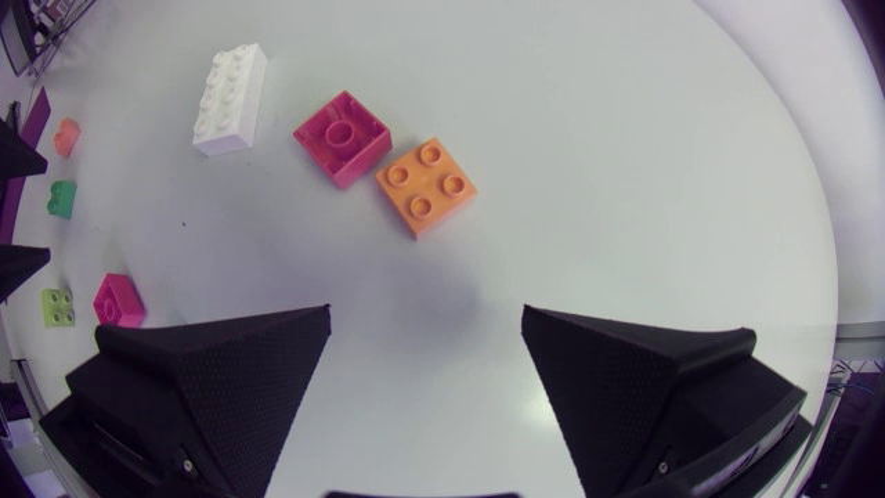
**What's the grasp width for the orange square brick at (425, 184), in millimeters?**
It's about 31 millimeters across.

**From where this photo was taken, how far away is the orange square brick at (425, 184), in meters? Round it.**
Approximately 0.13 meters.

